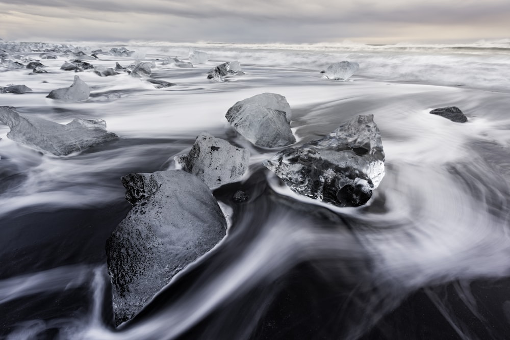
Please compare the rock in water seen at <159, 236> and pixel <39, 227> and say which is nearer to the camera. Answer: The rock in water seen at <159, 236> is nearer the lens.
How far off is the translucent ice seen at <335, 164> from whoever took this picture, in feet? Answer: Roughly 6.3 ft from the viewpoint.
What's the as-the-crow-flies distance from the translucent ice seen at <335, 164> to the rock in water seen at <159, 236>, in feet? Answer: 3.5 ft
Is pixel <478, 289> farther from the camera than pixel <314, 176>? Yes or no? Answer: No
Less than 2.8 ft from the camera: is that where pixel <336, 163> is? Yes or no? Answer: No
